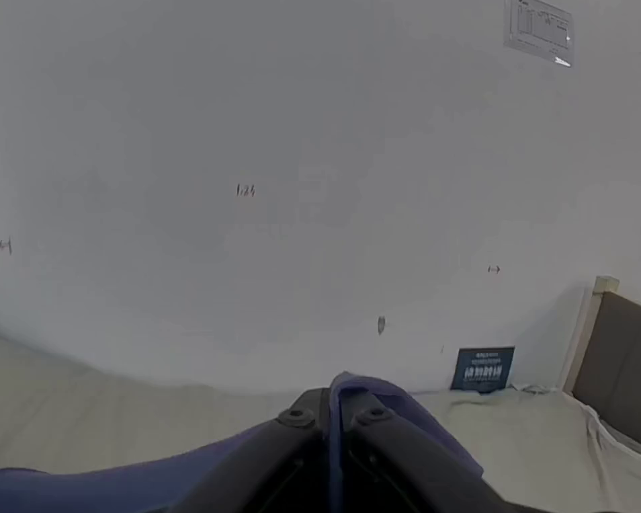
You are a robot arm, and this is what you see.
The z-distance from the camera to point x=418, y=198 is 83.3 cm.
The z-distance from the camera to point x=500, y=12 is 73.5 cm.
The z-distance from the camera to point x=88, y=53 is 68.7 cm.
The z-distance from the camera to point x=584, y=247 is 90.3 cm.
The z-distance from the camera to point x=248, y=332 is 87.4 cm.
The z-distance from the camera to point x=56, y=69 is 68.7 cm.
